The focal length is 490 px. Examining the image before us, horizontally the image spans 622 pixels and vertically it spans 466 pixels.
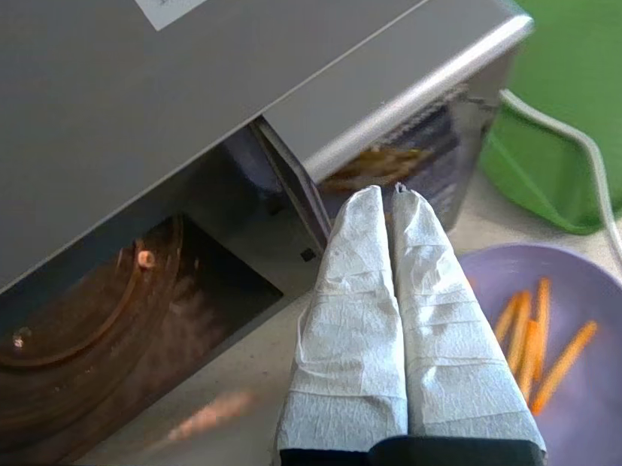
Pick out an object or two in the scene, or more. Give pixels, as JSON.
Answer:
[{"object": "white cable", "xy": [614, 230]}]

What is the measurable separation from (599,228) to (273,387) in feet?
0.982

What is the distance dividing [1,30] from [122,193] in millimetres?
75

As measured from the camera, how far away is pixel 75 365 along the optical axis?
1.245 feet

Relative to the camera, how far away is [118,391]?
1.221ft

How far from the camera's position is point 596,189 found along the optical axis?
395mm

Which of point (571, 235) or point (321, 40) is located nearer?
point (321, 40)

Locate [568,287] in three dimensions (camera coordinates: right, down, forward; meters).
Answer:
(0.209, 0.044, 0.380)

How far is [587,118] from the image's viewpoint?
41.4cm

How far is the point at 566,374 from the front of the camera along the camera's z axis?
0.370 meters

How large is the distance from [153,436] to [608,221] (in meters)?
0.414

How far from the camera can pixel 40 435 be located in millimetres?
370

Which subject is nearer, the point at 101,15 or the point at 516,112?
the point at 101,15

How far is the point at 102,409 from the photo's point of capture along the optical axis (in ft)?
1.216

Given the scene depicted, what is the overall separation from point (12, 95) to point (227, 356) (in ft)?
0.959

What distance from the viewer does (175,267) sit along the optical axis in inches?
15.24

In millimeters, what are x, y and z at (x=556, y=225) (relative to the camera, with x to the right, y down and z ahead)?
(204, -7, 391)
